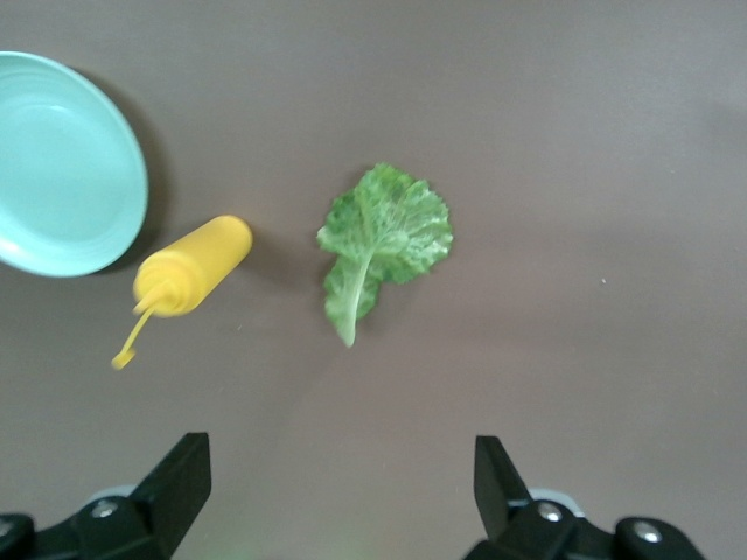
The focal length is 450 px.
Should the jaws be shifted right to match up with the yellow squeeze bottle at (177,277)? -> Nope.
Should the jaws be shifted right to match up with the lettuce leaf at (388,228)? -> Yep.
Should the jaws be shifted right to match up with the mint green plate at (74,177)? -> Nope.
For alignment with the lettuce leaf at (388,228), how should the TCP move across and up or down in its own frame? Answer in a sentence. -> The alignment correction needed for the lettuce leaf at (388,228) in the gripper frame is 1.0 inches right and 3.1 inches up.
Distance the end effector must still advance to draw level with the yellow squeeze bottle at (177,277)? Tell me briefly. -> Approximately 6.0 inches.
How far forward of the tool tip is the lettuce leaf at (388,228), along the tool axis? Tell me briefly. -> Approx. 10.6 inches.
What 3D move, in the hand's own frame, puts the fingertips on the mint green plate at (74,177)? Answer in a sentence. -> Shift 10.9 inches left, 5.0 inches up and 11.2 inches forward.
